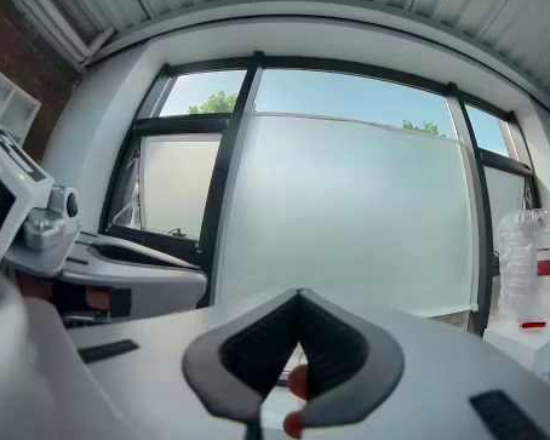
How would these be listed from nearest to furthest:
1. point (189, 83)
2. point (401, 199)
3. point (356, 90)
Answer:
point (401, 199) → point (356, 90) → point (189, 83)

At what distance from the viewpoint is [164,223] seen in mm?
1276

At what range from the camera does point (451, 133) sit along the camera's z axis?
93.6 centimetres

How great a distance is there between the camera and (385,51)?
872 millimetres

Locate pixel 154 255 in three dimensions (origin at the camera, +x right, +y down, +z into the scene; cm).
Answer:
(-10.7, 3.2, 15.2)

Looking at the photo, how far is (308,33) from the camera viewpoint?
0.903 meters

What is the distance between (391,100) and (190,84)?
5.551ft

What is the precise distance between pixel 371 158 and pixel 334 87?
63.4cm

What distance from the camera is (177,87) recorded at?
133.6 cm

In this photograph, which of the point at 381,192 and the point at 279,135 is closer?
the point at 381,192

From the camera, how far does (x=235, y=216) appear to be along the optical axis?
105.3 cm

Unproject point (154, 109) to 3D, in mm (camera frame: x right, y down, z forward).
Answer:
(-1056, -895, 1281)

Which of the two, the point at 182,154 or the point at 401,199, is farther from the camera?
the point at 182,154

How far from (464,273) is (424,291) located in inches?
13.68

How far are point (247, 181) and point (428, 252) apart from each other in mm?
1171

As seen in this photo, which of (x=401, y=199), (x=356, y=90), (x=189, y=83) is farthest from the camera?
(x=189, y=83)

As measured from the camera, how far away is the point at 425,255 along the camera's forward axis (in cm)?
86.2

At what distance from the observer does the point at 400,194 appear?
0.929m

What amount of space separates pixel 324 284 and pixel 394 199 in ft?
2.102

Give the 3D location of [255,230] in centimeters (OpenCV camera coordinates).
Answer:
(-11.2, 6.1, 102.6)

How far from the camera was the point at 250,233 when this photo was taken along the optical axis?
1.027 metres

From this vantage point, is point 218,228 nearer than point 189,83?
Yes

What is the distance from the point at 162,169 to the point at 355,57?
171.7 centimetres
